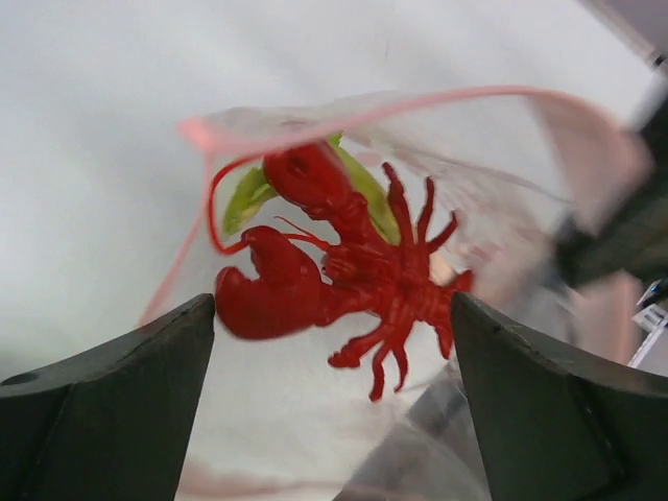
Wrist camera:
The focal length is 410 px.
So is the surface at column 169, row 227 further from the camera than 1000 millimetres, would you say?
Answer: nope
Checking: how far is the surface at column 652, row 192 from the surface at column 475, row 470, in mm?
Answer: approx. 431 millimetres
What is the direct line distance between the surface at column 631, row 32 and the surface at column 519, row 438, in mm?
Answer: approx. 664 millimetres
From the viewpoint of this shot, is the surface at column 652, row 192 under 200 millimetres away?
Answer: yep
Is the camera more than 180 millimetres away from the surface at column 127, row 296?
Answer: yep
